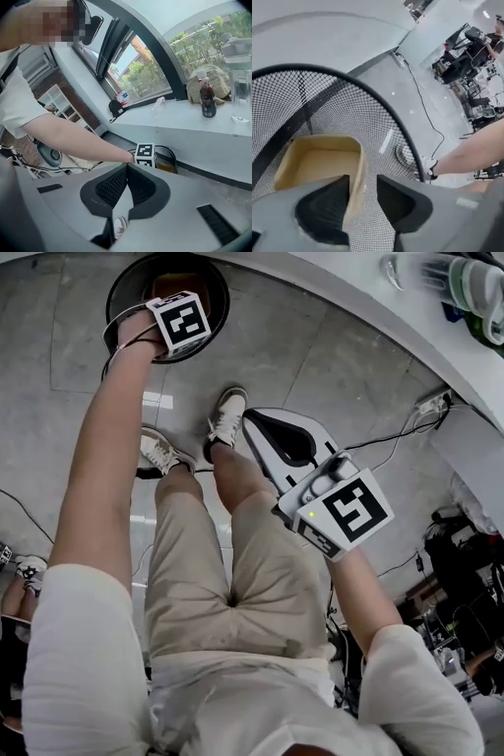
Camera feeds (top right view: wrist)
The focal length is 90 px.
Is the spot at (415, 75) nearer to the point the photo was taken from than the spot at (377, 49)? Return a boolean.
false
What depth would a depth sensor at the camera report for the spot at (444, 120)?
approx. 906 mm
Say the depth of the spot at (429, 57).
approx. 1094 mm
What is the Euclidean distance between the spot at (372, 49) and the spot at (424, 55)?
approx. 746 mm
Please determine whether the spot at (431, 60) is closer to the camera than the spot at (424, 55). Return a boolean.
false
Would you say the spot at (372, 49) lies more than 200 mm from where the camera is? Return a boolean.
true
